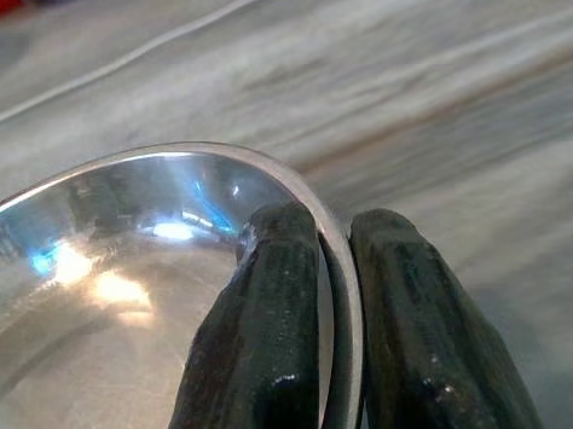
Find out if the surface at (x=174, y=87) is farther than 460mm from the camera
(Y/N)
N
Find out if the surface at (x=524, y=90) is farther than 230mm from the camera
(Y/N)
N
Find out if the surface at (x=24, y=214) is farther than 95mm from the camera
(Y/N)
Y
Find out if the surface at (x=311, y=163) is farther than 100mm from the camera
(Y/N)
Y
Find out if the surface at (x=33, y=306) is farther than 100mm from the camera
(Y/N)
Y
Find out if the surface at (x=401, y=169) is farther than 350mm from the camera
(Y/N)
N
